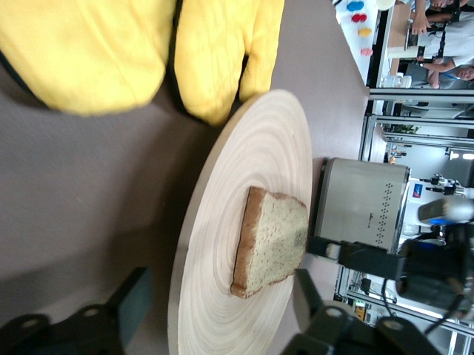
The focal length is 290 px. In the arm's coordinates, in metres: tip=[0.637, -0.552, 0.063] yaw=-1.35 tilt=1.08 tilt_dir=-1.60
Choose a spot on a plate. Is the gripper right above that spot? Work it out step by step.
Plate: pixel (244, 185)
Spot straight below the gripper: (184, 275)
Gap right in the image ≈ 0.125 m
Gap up in the image ≈ 0.017 m
Image right, in the arm's axes = (cos(yaw), sin(yaw)) = (cos(-1.35), sin(-1.35)) = (0.219, -0.976)
Image up, in the arm's axes = (-sin(yaw), cos(yaw)) = (0.976, 0.219)
Move = gap right × image right + gap up × image up = 0.125 × (0.219, -0.976) + 0.017 × (0.976, 0.219) = (0.044, -0.118) m
New position = tip + move = (0.637, -0.552) + (0.044, -0.118) = (0.681, -0.670) m
Length of the move = √(0.044² + (-0.118)²) = 0.126 m
Lined up (within 0.02 m)? 0.126 ≥ 0.02, so no
